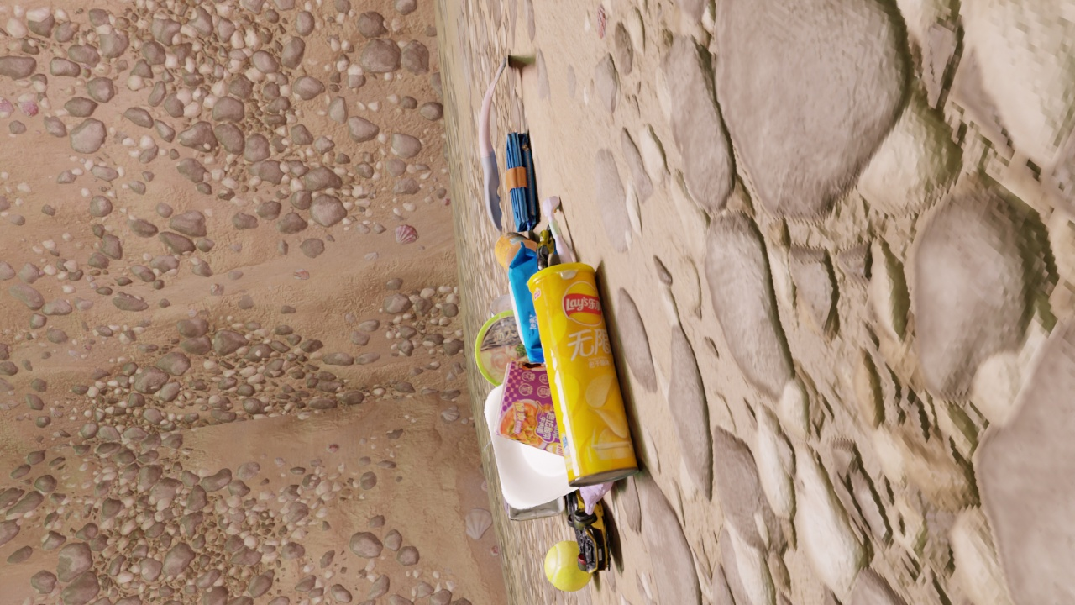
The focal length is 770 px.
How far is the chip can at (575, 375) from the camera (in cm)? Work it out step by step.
Edges: (560, 263), (605, 482)
True size parallel to the image plane ≈ 22.2 cm
Size in the image = √((605 - 560)² + (482 - 263)²) = 224 px
Distance from the camera = focal length × true size / size in the image = 770 × 22.2 / 224 = 76.3 cm
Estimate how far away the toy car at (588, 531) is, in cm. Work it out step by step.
Edges: (579, 490), (593, 573)
True size parallel to the image plane ≈ 10.1 cm
Size in the image = √((593 - 579)² + (573 - 490)²) = 84 px
Distance from the camera = focal length × true size / size in the image = 770 × 10.1 / 84 = 92.6 cm
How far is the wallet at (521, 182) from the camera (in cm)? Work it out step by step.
Edges: (516, 132), (525, 231)
True size parallel to the image plane ≈ 14.7 cm
Size in the image = √((525 - 516)² + (231 - 132)²) = 99 px
Distance from the camera = focal length × true size / size in the image = 770 × 14.7 / 99 = 114.3 cm
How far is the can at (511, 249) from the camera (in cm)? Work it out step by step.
Edges: (498, 263), (536, 242)
True size parallel to the image plane ≈ 6.4 cm
Size in the image = √((536 - 498)² + (263 - 242)²) = 43 px
Distance from the camera = focal length × true size / size in the image = 770 × 6.4 / 43 = 114.6 cm
